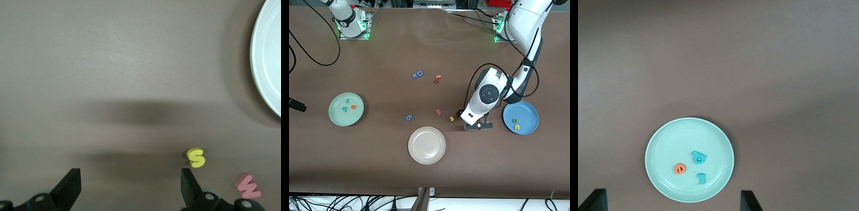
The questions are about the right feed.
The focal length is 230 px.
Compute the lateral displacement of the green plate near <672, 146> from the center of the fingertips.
Left by 0.029 m
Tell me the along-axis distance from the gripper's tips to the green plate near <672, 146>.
0.354 m
